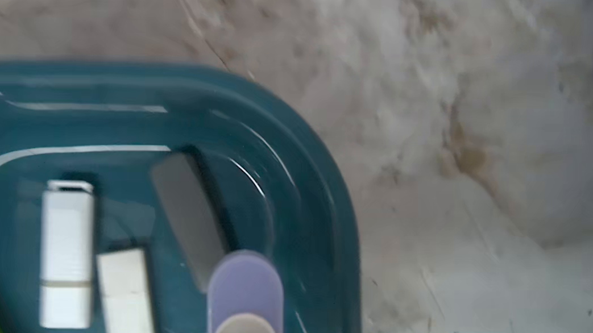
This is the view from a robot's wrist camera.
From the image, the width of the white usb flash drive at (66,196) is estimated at 2.1 centimeters.
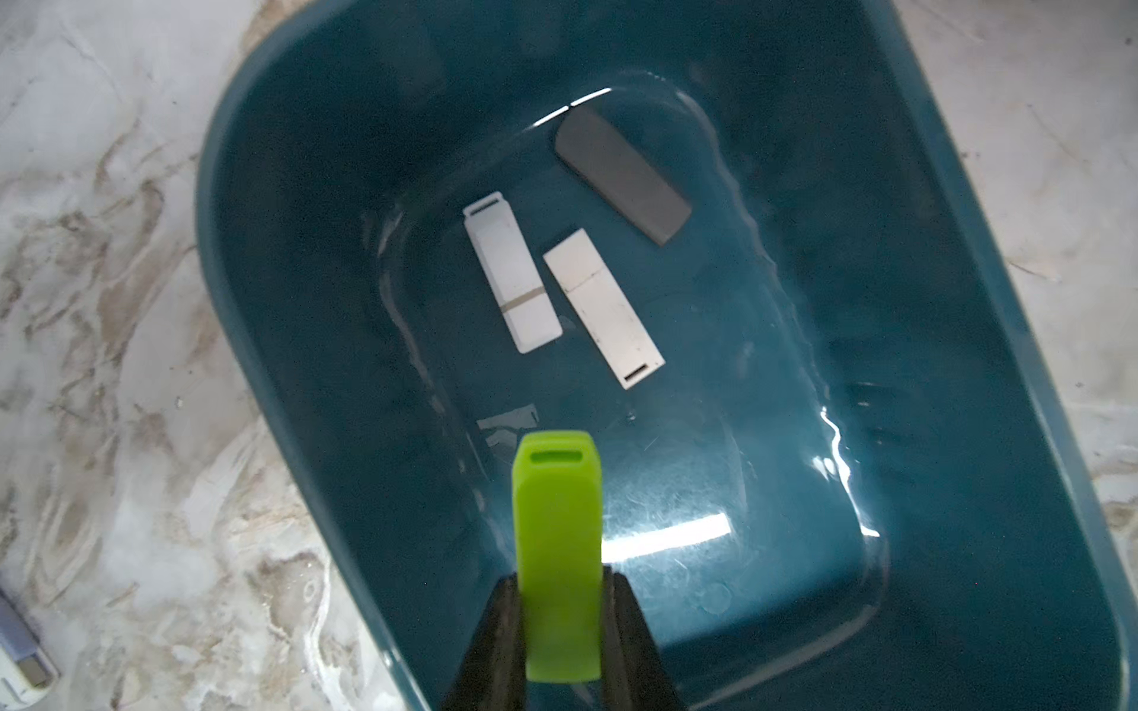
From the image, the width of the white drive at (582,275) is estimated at 1.7 centimeters.
